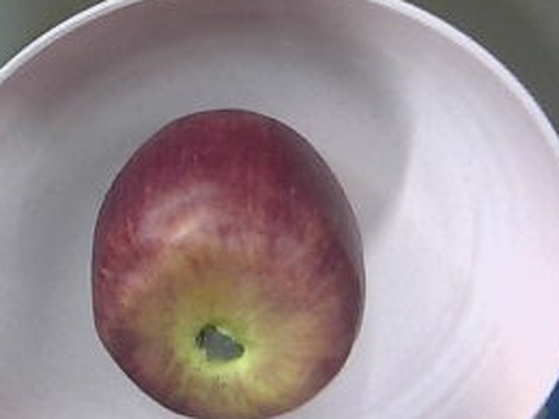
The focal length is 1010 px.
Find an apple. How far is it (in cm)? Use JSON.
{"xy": [226, 256], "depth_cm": 23.6}
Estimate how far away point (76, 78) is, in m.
0.284
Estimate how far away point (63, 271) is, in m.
0.313
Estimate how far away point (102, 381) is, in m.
0.326
